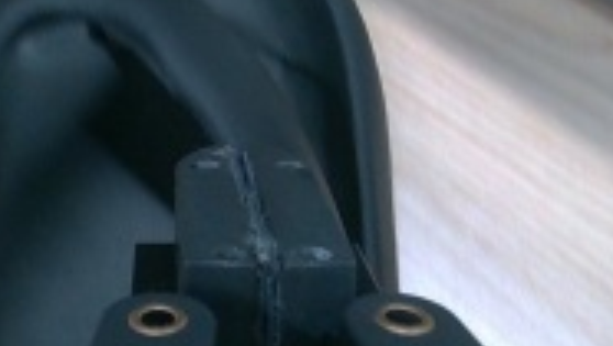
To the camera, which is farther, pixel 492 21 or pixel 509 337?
pixel 492 21

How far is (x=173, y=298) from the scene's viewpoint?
74 mm

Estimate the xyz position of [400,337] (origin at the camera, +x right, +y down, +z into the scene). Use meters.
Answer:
(0.009, 0.016, 0.073)

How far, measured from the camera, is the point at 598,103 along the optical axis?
0.670 feet

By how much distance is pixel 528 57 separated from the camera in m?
0.210

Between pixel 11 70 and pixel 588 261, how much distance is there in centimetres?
14.2

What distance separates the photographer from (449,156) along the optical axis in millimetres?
198

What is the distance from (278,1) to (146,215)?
6.9 cm

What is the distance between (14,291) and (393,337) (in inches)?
3.91

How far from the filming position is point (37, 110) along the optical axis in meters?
0.149

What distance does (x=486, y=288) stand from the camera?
0.182m

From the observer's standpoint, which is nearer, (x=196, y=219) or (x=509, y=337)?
(x=196, y=219)

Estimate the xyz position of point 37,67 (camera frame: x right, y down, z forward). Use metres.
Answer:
(-0.058, -0.023, 0.149)

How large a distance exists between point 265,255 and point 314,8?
12.1cm

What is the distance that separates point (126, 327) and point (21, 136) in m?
0.093

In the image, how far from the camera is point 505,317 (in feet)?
0.588

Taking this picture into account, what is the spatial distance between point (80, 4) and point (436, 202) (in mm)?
102

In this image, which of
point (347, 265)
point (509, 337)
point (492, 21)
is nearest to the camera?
point (347, 265)

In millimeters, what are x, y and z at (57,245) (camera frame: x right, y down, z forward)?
(-53, 16, 147)

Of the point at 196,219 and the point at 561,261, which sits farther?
the point at 561,261

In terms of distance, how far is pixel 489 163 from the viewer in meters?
0.197

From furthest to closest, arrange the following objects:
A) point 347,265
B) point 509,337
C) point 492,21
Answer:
point 492,21 → point 509,337 → point 347,265

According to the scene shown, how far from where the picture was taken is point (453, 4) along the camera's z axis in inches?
8.60
